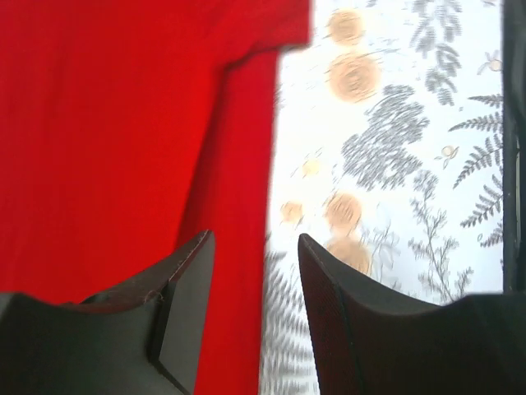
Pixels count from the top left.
Right or left — which way should the gripper go to line up with the floral table cloth at pixel (388,169)?
Right

Moving the floral table cloth at pixel (388,169) toward the red t-shirt at pixel (110,82): is that a move to the left or to the right in this view?
Left

Which direction in the image, down or up, should the red t-shirt at pixel (110,82) be moved toward the floral table cloth at pixel (388,169)?
Down

